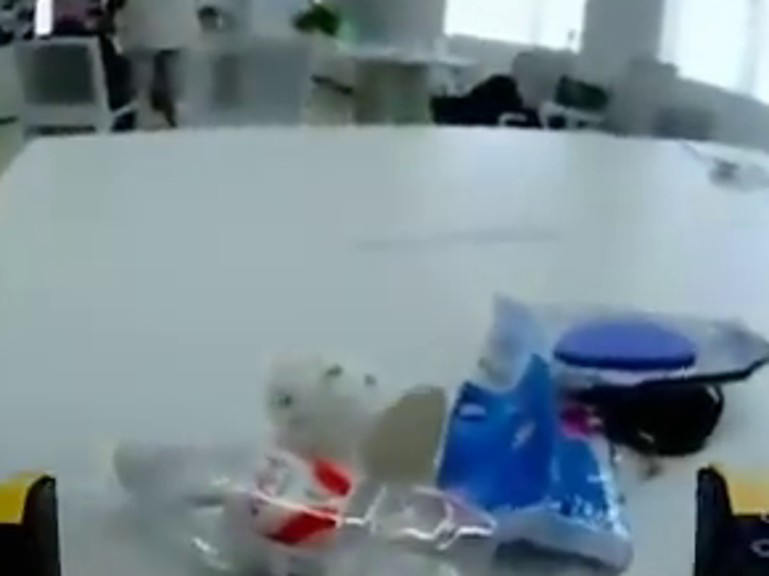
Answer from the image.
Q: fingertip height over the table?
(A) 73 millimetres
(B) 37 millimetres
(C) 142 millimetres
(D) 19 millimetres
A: C
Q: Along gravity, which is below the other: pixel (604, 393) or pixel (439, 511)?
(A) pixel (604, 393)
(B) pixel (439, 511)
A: A
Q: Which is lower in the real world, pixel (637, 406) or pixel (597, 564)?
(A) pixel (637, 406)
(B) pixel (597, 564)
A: B
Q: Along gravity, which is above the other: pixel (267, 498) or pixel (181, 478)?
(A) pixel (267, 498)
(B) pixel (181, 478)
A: A
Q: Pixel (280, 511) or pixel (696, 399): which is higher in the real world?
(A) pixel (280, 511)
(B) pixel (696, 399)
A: A
